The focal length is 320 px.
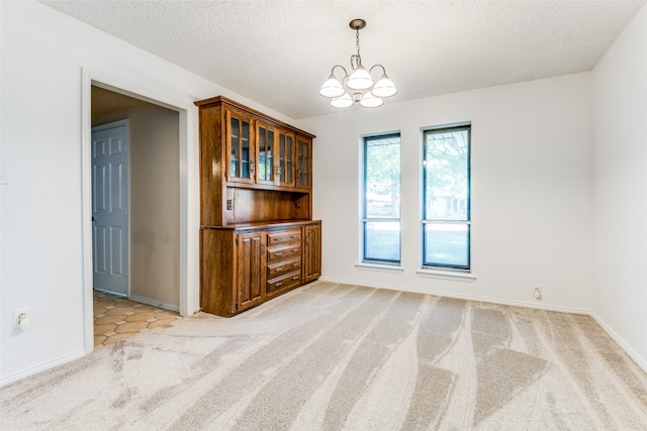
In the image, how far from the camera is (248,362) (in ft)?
7.27

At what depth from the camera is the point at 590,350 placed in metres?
2.41

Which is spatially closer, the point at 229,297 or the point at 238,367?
the point at 238,367

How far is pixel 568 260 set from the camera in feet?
10.9

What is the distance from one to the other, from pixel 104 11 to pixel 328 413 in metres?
3.04

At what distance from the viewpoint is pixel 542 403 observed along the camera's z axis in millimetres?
1759

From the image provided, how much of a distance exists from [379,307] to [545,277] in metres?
1.83

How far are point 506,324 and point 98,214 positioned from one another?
4.96 m

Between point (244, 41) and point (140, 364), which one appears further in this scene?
point (244, 41)

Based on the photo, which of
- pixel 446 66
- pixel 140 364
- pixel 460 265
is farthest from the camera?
pixel 460 265

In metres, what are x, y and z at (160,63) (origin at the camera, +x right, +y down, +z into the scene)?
(-1.52, -1.42, 2.94)

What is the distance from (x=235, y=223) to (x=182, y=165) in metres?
0.88

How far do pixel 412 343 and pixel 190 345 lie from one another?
177 centimetres

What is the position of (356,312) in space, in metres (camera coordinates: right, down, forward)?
(0.34, 1.01, 3.29)

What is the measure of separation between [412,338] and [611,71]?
2905 millimetres

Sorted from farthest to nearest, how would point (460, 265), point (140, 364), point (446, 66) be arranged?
point (460, 265) → point (446, 66) → point (140, 364)

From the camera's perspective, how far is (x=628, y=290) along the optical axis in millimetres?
2461

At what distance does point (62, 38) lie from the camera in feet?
7.41

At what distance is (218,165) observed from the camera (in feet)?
10.5

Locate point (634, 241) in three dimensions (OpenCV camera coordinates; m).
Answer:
(2.33, 0.20, 2.37)

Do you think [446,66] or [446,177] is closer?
[446,66]

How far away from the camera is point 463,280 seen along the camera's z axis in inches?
150

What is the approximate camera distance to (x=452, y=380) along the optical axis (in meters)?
1.99
